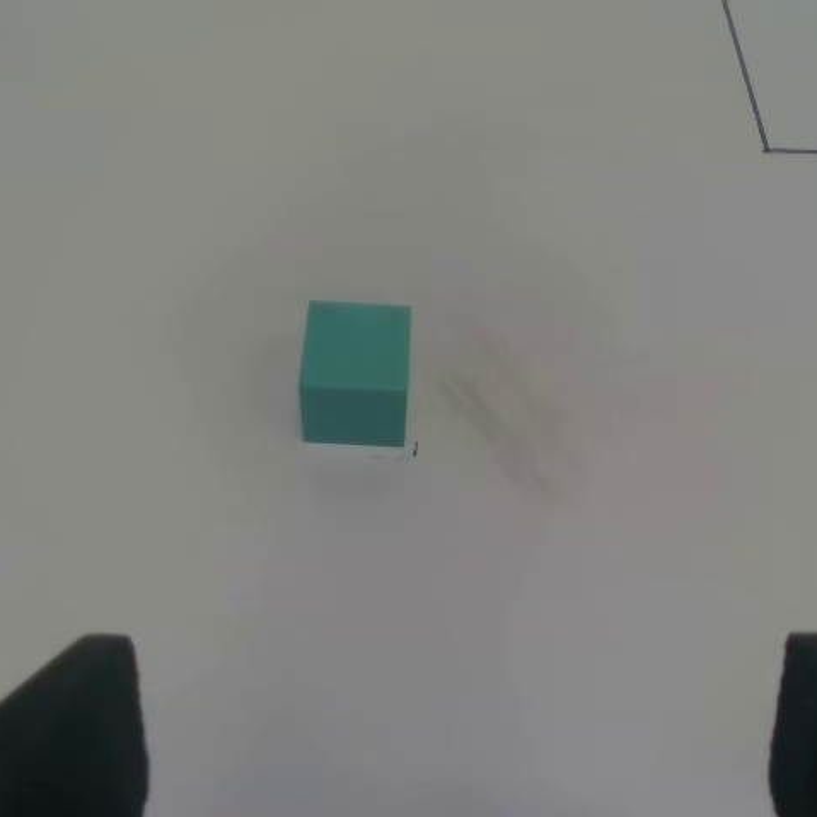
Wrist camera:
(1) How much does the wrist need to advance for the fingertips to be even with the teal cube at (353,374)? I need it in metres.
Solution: Counting only the direction the gripper points, the teal cube at (353,374) is ahead of the jaw tips by 0.249 m.
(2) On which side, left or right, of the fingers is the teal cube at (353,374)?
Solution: The teal cube at (353,374) is positioned to the gripper's left.
